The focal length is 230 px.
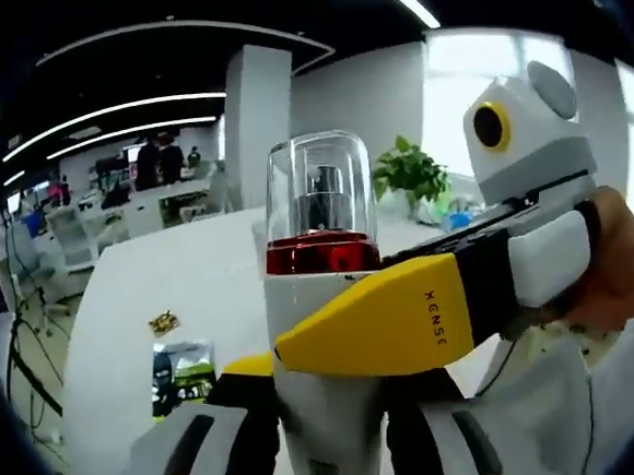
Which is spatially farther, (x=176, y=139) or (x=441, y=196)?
(x=176, y=139)

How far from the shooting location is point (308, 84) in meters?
3.13

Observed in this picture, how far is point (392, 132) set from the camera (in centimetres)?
235.8

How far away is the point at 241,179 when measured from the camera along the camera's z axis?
265.1 cm

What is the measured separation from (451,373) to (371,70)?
312.9 centimetres

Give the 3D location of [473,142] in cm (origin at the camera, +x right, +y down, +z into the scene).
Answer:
(9.0, -5.7, 10.4)

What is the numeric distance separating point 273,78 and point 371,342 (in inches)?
127.80

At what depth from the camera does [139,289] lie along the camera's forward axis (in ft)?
1.53

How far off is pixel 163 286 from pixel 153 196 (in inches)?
84.30

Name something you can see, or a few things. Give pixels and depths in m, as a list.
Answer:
- sachet [180, 372]: 0.267 m
- white desk [144, 280]: 0.513 m

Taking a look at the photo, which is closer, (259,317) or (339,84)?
(259,317)

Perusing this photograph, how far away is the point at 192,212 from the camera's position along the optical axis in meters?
2.11

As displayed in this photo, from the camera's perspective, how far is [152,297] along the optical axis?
444 millimetres

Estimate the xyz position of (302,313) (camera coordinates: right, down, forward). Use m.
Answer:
(-0.004, 0.022, 0.065)

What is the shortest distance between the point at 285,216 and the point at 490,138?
112 mm

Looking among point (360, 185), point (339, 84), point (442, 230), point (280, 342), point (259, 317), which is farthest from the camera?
point (339, 84)

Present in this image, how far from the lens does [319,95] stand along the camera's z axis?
9.863 ft

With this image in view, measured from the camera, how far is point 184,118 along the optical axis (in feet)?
13.19
